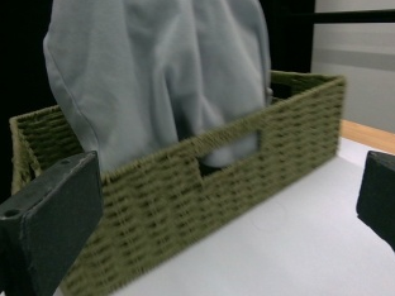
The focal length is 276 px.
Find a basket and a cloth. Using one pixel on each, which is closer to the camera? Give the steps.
Basket: at (215, 201), depth ≈ 29.0 cm
Cloth: at (159, 68), depth ≈ 23.4 cm
Depths: 23.4 < 29.0
Closer: cloth
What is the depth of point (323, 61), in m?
1.537
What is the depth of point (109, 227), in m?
0.233
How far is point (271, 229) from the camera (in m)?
0.297
